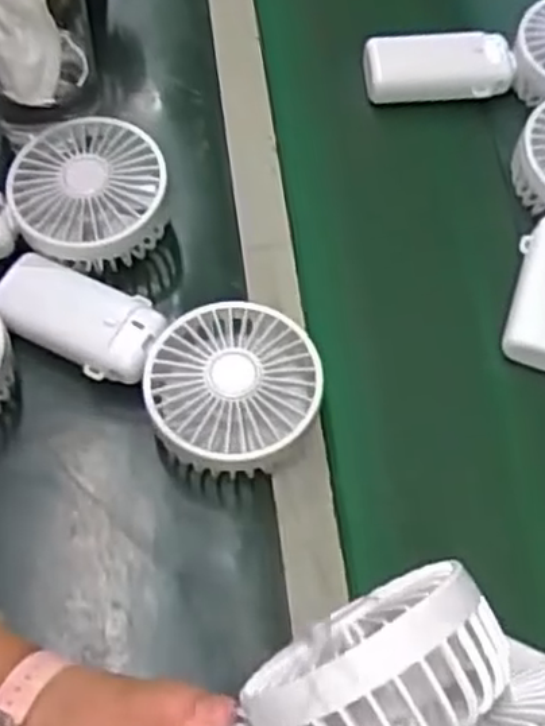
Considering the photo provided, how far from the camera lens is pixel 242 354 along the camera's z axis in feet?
1.489

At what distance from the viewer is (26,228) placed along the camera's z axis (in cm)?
48.9

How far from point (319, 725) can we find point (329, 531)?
0.658ft

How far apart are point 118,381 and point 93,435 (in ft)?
0.101

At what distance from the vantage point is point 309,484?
1.548 feet

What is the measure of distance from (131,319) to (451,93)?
0.280m

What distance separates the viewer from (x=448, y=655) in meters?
0.282

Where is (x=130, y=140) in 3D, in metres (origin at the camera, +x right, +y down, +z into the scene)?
(-0.080, -0.124, 0.504)

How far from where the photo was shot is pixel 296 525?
475 mm

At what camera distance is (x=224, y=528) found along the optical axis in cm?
44.3

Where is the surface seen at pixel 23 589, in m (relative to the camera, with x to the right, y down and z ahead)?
(-0.119, 0.108, 0.425)

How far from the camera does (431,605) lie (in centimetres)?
28.3

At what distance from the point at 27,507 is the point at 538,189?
0.353 metres

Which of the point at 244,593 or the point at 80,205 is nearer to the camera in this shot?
the point at 244,593

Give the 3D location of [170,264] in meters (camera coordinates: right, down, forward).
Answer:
(-0.060, -0.057, 0.528)

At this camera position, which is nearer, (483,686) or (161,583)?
(483,686)

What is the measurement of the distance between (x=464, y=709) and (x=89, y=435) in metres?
0.243

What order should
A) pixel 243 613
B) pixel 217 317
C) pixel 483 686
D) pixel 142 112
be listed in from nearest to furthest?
1. pixel 483 686
2. pixel 243 613
3. pixel 217 317
4. pixel 142 112

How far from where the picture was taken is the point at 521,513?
515 millimetres

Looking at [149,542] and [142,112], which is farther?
[142,112]

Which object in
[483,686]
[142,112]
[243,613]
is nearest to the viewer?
[483,686]

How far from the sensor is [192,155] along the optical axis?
0.535 m

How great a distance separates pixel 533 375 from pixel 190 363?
0.204 meters
